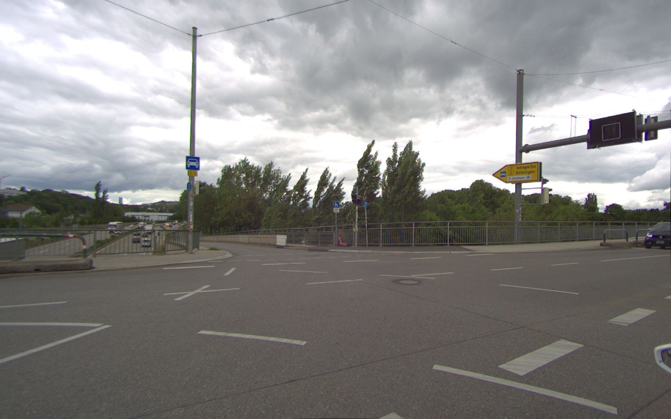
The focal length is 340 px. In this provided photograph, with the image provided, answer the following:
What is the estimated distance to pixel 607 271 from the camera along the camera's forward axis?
33.0ft

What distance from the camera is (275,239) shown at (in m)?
26.8

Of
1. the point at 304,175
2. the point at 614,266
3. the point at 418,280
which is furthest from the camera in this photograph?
the point at 304,175

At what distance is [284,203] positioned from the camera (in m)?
39.0

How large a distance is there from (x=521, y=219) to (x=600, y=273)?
19.5 meters

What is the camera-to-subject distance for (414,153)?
21.0 m

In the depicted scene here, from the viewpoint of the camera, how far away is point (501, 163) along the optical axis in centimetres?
2148

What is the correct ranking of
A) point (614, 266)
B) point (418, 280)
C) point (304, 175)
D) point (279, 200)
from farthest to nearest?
point (279, 200) → point (304, 175) → point (614, 266) → point (418, 280)

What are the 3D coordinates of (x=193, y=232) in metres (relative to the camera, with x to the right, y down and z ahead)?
(-7.13, 0.99, 16.97)

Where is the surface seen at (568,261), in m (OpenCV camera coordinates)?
(8.15, 1.68, 12.19)

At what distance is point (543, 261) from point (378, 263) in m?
5.80

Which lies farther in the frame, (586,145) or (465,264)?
(586,145)

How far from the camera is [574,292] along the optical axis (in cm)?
714

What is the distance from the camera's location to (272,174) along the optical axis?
7520 centimetres

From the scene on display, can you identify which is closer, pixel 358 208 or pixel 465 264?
pixel 465 264

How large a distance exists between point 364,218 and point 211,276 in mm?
12827

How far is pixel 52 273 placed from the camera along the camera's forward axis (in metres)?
9.30

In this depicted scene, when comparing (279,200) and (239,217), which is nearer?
(279,200)

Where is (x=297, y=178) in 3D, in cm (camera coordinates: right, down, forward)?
(-423, -337, 3581)

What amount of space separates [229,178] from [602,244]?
63.9 meters

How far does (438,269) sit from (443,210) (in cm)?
2097

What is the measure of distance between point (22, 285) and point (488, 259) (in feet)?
44.7

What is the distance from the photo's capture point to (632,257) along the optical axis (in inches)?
524
